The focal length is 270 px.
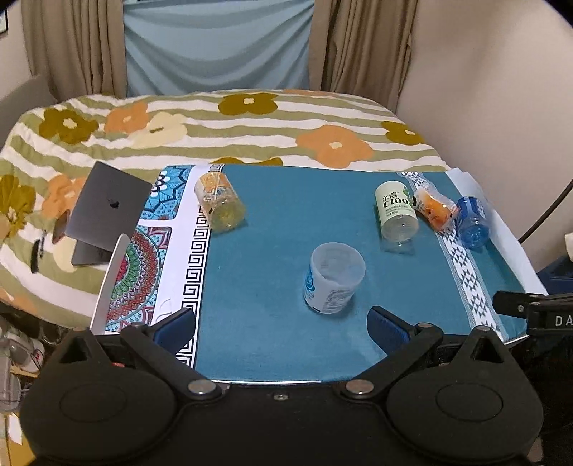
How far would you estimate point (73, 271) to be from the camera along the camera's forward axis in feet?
1.78

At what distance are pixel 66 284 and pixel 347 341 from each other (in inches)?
27.03

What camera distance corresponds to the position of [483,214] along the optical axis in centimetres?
38.9

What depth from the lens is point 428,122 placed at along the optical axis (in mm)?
1109

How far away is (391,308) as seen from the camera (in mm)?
337

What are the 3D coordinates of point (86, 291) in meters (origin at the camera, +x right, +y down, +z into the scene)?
(-0.500, 0.109, 0.545)

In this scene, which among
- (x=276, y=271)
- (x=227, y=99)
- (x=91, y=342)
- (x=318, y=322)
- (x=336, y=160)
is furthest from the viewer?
(x=227, y=99)

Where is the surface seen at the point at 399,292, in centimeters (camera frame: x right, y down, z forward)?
(16.8, 6.2, 35.3)

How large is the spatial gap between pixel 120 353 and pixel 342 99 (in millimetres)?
1428

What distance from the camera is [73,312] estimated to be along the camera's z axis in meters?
0.54

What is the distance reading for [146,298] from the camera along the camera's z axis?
321mm

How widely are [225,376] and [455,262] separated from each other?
1.319 ft

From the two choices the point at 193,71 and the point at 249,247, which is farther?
the point at 193,71

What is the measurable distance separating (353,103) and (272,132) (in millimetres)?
559

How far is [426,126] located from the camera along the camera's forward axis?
1.13m

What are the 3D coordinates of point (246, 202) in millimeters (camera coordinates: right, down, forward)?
(-58, -79, 443)

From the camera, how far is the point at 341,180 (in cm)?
50.1

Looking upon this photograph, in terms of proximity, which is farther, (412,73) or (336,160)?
(412,73)

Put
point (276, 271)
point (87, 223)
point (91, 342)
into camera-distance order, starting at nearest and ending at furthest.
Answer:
point (91, 342) → point (276, 271) → point (87, 223)

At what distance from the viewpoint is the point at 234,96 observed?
108.9cm

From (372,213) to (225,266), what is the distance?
10.43 inches

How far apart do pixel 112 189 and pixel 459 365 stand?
2.604 feet
